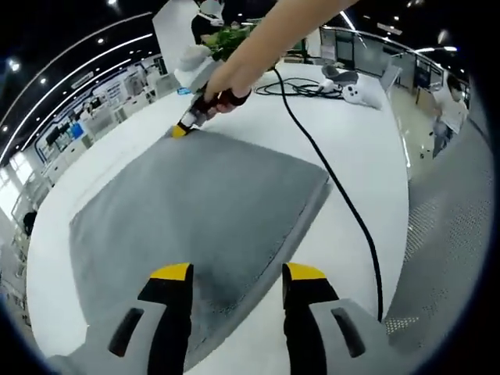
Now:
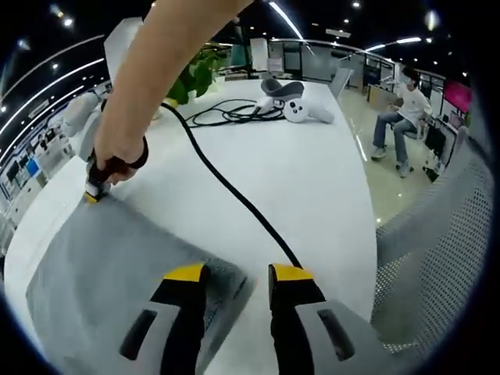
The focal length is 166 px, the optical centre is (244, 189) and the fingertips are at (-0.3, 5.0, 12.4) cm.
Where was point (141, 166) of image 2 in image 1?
[240, 104]
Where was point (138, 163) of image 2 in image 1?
[240, 101]
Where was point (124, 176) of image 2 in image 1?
[225, 109]
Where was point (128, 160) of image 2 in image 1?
[237, 94]
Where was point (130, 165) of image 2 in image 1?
[234, 100]
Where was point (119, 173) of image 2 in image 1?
[222, 105]
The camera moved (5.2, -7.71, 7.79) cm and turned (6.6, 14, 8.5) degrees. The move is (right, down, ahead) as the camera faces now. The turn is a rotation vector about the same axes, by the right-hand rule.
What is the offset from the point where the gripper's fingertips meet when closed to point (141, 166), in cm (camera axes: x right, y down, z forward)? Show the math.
Match in image 1: (240, 104)
Lens distortion: too large to triangulate
Depth by eye ≈ 19.4 cm
Right of the camera ≈ -14.1 cm
Down from the camera ≈ -3.3 cm
From the fingertips = (right, down, depth) - fingertips = (-14.1, -3.3, 19.4) - (-0.3, 5.0, 12.4) = (-13.8, -8.3, 7.0) cm
Between the fingers? no
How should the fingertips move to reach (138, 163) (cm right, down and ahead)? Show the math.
Match in image 1: (240, 101)
Lens distortion: too large to triangulate
Depth by eye ≈ 18.0 cm
Right of the camera ≈ -13.7 cm
Down from the camera ≈ -3.4 cm
From the fingertips = (right, down, depth) - fingertips = (-13.7, -3.4, 18.0) - (-0.3, 5.0, 12.4) = (-13.4, -8.4, 5.6) cm
Between the fingers? no
